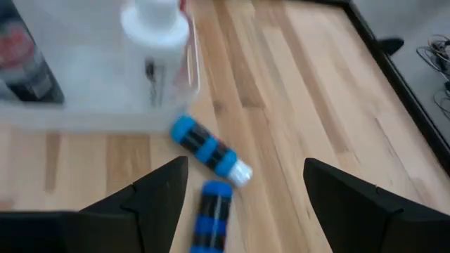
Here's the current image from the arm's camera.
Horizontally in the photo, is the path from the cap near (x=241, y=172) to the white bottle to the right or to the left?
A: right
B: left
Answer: B
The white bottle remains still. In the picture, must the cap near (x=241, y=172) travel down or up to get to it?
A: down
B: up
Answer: B
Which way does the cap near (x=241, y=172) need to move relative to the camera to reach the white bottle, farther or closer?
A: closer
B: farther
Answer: A
